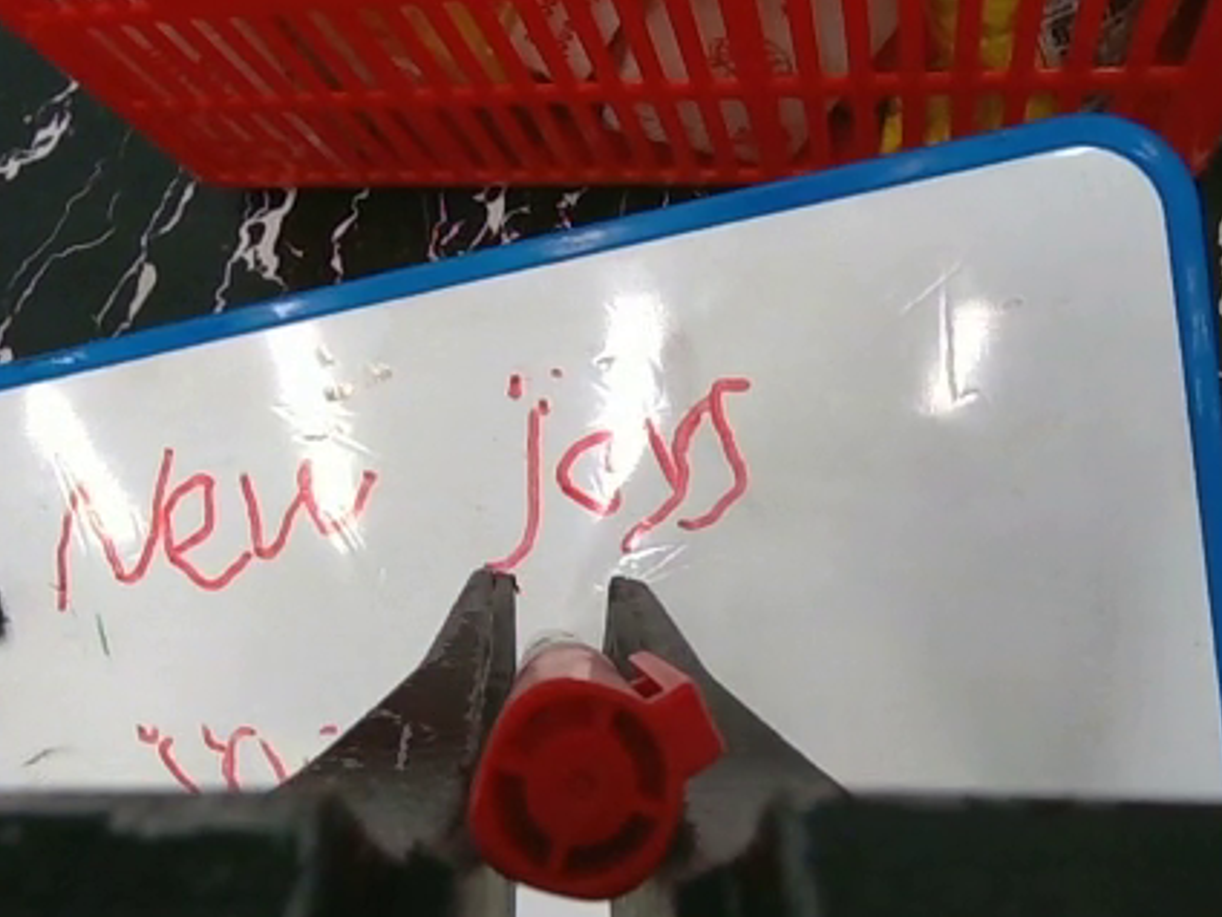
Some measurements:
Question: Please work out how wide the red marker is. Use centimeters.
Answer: It measures about 1.4 cm.

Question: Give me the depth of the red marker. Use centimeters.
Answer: Roughly 7.6 cm.

